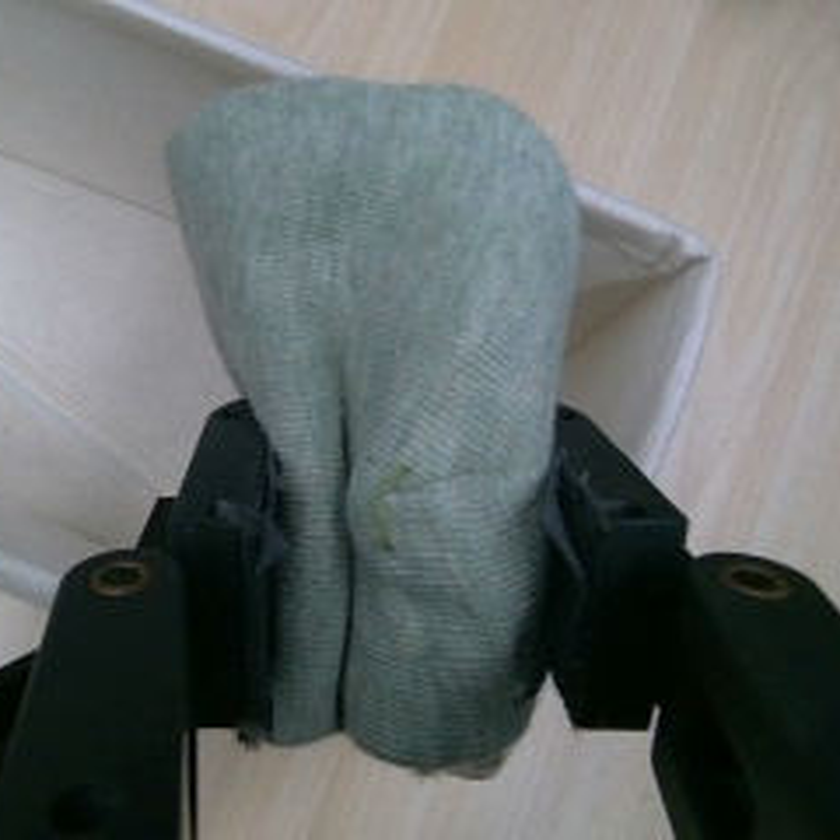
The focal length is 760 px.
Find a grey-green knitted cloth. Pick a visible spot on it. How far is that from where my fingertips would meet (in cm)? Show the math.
Where the fingertips would meet: pixel (390, 470), depth ≈ 11.4 cm
Grey-green knitted cloth: pixel (379, 201), depth ≈ 8.7 cm
Forward = object depth - fingertip depth = 8.7 - 11.4 = -2.7 cm
Right of the fingertips ≈ -0.3 cm
Down from the fingertips ≈ -3.2 cm
Distance = √(forward² + right² + down²) = √((-2.7)² + (-0.3)² + (-3.2)²) = 4.2 cm
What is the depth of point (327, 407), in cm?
8.9
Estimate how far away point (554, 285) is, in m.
0.09
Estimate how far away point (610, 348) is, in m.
0.16
